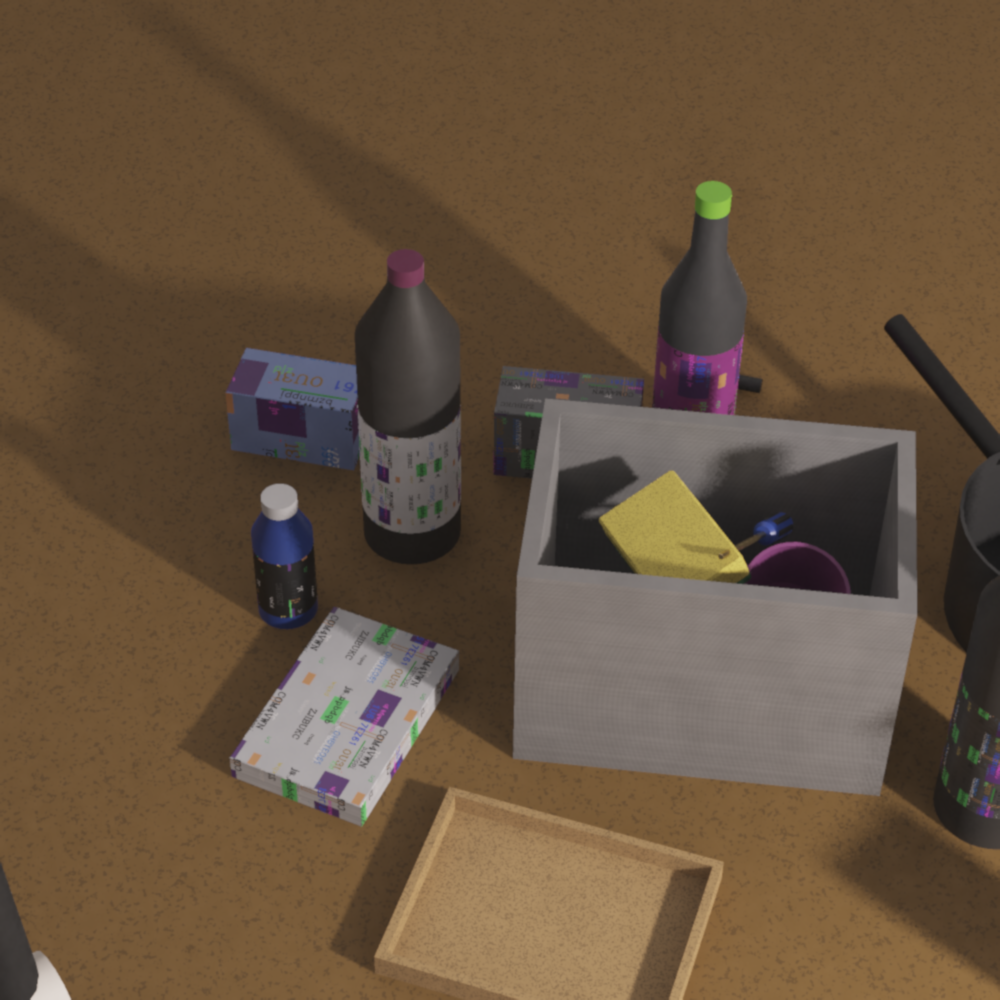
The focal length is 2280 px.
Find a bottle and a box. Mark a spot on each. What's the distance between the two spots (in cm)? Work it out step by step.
Bottle: pixel (702, 317), depth ≈ 198.0 cm
Box: pixel (345, 715), depth ≈ 187.6 cm
Difference across the image ≈ 45.2 cm
Depth difference = 198.0 − 187.6 = 10.4 cm
Total distance = √(difference across the image² + depth difference²) = √(45.2² + 10.4²) = 46.4 cm
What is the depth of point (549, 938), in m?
1.752
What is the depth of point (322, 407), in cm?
206.8
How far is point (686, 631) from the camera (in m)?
1.744
